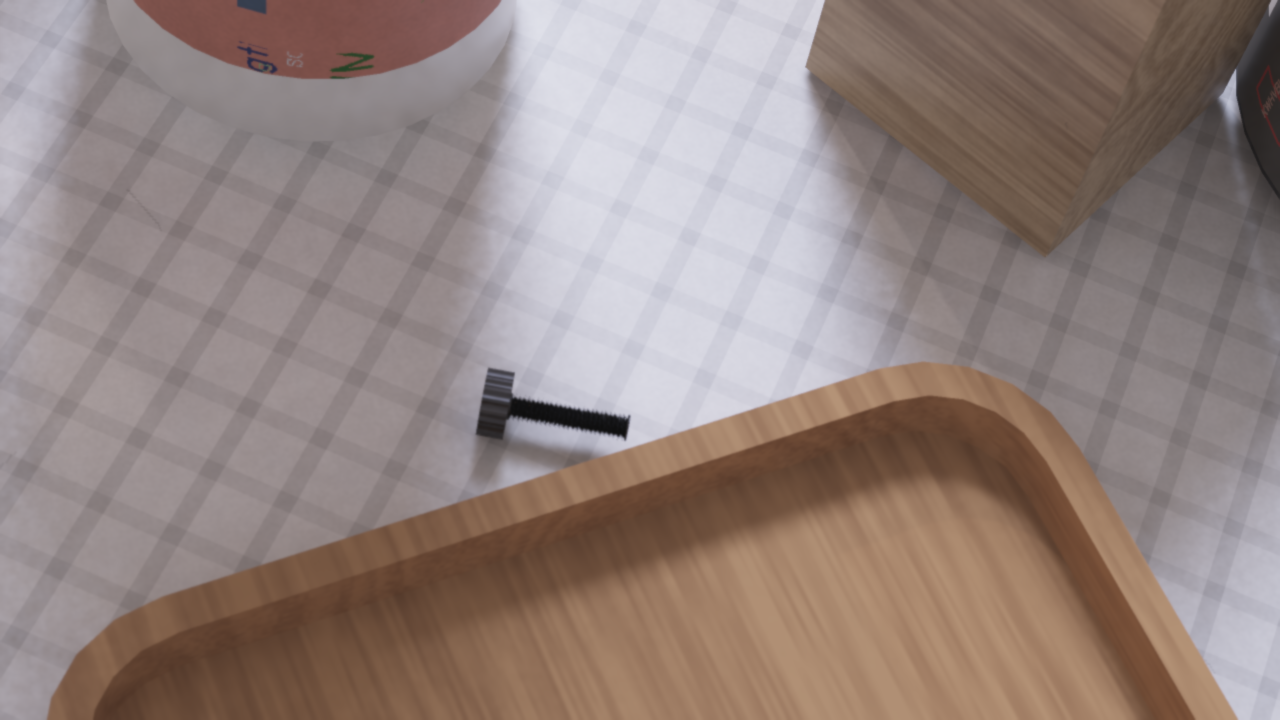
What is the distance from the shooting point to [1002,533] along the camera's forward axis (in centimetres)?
35.2

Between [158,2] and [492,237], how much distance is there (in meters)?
0.059

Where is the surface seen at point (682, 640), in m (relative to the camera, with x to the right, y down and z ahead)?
(0.006, 0.038, 0.336)

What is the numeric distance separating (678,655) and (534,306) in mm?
60

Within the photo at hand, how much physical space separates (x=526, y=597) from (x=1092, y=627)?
7.8 cm

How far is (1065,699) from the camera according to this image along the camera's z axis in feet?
1.113

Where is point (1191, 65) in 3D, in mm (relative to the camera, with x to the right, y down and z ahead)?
(81, -43, 371)

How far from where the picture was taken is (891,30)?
1.229 ft

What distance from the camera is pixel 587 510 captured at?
337mm

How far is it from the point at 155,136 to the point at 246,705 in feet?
0.310

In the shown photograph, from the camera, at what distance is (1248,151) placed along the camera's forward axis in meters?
0.399

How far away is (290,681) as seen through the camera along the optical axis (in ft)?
1.069

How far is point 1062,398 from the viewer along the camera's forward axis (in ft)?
1.210

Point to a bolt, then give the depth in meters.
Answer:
(510, 405), 0.348 meters

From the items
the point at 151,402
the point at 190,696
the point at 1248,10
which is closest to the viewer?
the point at 190,696

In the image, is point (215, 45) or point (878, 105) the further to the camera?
point (878, 105)

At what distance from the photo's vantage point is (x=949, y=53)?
36.8cm

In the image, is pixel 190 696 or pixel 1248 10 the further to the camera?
pixel 1248 10
